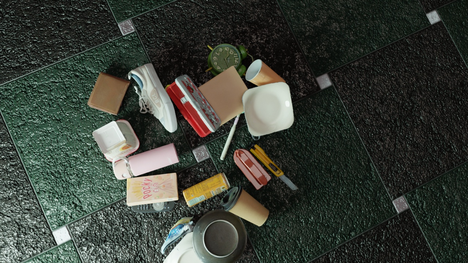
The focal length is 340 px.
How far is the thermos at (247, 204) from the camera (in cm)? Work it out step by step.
Edge pixels: (226, 193), (263, 224)
Physical size across the view ≈ 15.3 cm
Size in pixels = sqrt((263 - 226)^2 + (224 - 193)^2) = 48 px
Depth = focal length * physical size / size in pixels = 340 * 15.3 / 48 = 108.4 cm
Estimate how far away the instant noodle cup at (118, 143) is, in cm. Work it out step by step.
Edge pixels: (100, 149), (134, 131)
Physical size across the view ≈ 11.9 cm
Size in pixels = sqrt((134 - 100)^2 + (149 - 131)^2) = 38 px
Depth = focal length * physical size / size in pixels = 340 * 11.9 / 38 = 106.5 cm
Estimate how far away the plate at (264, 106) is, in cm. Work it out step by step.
Edge pixels: (244, 115), (292, 104)
Physical size across the view ≈ 16.1 cm
Size in pixels = sqrt((292 - 244)^2 + (115 - 104)^2) = 49 px
Depth = focal length * physical size / size in pixels = 340 * 16.1 / 49 = 111.7 cm
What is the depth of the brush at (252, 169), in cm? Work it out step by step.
Edge pixels: (236, 149), (266, 184)
Physical size across the view ≈ 15.0 cm
Size in pixels = sqrt((266 - 236)^2 + (184 - 149)^2) = 46 px
Depth = focal length * physical size / size in pixels = 340 * 15.0 / 46 = 110.9 cm
